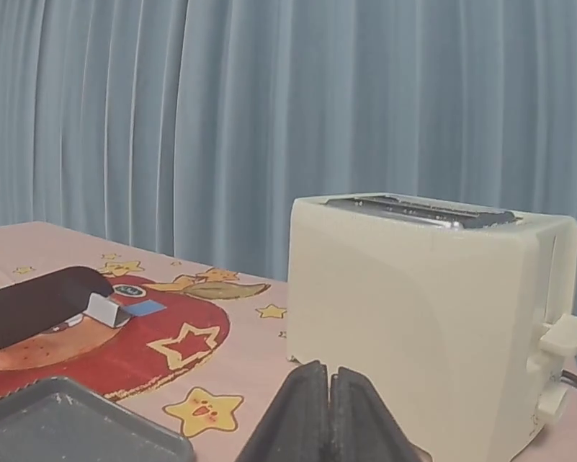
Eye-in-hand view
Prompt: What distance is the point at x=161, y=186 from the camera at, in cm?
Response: ~132.4 centimetres.

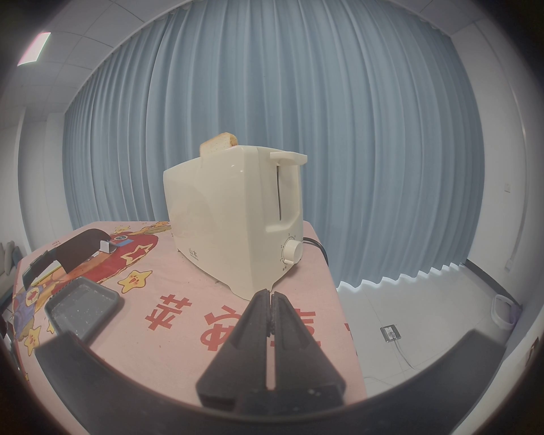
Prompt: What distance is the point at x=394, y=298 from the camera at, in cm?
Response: ~86.1 centimetres.

